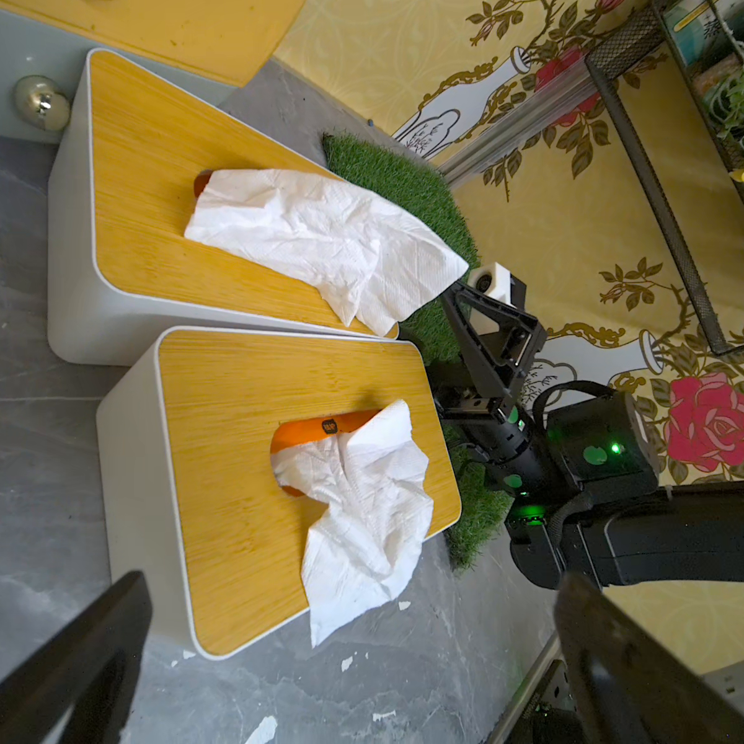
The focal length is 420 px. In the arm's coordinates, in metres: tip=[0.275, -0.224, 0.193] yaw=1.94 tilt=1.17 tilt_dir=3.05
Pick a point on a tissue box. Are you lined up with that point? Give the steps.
Tissue box: at (204, 522)
Spot straight below the gripper: (79, 600)
Gap right in the picture ≈ 0.011 m
Gap up in the picture ≈ 0.026 m
Picture right, in the arm's axes = (cos(yaw), sin(yaw)) = (cos(1.94), sin(1.94)) = (-0.361, 0.933)
Picture up, in the arm's axes = (-sin(yaw), cos(yaw)) = (-0.933, -0.361)
Move = gap right * picture right + gap up * picture up = 0.011 * (-0.361, 0.933) + 0.026 * (-0.933, -0.361) = (-0.028, 0.001) m
Target = tip + move = (0.275, -0.224) + (-0.028, 0.001) = (0.247, -0.223) m
Length of the move = sqrt((-0.028)^2 + 0.001^2) = 0.028 m
Lined up (within 0.02 m)? 0.028 >= 0.02, so no
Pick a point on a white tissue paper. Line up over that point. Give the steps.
White tissue paper: at (308, 225)
Spot straight below the gripper: (79, 600)
Gap right in the picture ≈ 0.022 m
Gap up in the picture ≈ 0.160 m
Picture right, in the arm's axes = (cos(yaw), sin(yaw)) = (cos(1.94), sin(1.94)) = (-0.361, 0.933)
Picture up, in the arm's axes = (-sin(yaw), cos(yaw)) = (-0.933, -0.361)
Move = gap right * picture right + gap up * picture up = 0.022 * (-0.361, 0.933) + 0.160 * (-0.933, -0.361) = (-0.157, -0.037) m
Target = tip + move = (0.275, -0.224) + (-0.157, -0.037) = (0.118, -0.261) m
Length of the move = sqrt((-0.157)^2 + (-0.037)^2) = 0.161 m
Already lined up (within 0.02 m)? 0.161 >= 0.02, so no
